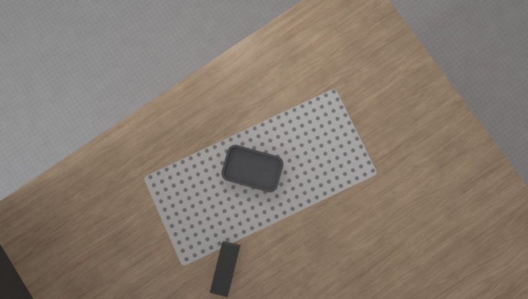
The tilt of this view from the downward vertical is 5°.
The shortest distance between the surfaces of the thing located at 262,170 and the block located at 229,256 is 136 millimetres.
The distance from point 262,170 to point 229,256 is 211 millimetres.
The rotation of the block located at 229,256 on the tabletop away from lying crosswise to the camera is 76°.
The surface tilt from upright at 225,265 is 90°.
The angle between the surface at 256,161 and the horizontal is 0°.
